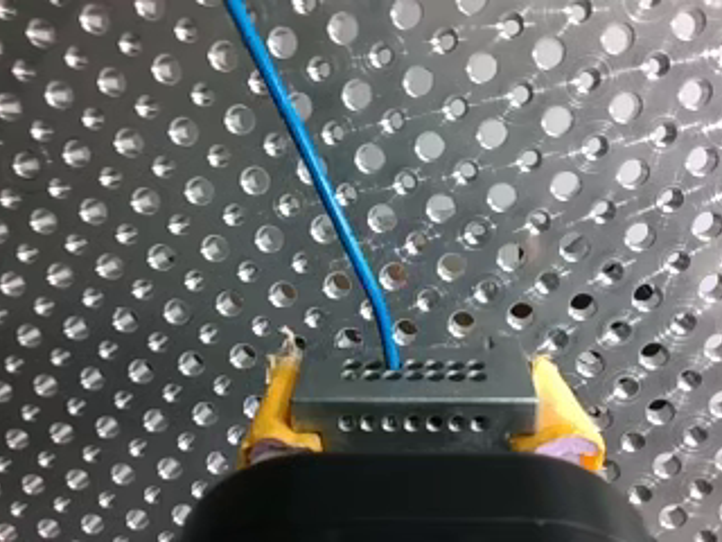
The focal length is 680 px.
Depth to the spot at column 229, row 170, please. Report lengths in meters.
The spot at column 229, row 170 sits about 0.232 m away.
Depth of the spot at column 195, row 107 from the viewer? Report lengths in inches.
9.0 in from the camera.
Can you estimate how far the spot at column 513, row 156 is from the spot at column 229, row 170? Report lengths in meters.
About 0.094 m apart.
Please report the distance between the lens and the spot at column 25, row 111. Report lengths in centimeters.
Roughly 24.1 cm from the viewpoint.
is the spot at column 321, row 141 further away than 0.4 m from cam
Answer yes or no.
No
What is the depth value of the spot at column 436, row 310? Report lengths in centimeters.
Somewhere near 22.9 cm.
